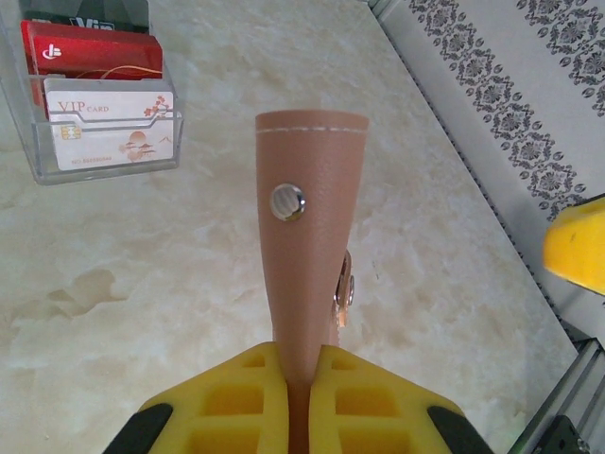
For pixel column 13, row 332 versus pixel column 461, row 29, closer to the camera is pixel column 13, row 332.
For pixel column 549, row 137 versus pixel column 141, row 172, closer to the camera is pixel column 141, row 172.
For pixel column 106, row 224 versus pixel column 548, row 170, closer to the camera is pixel column 106, row 224.
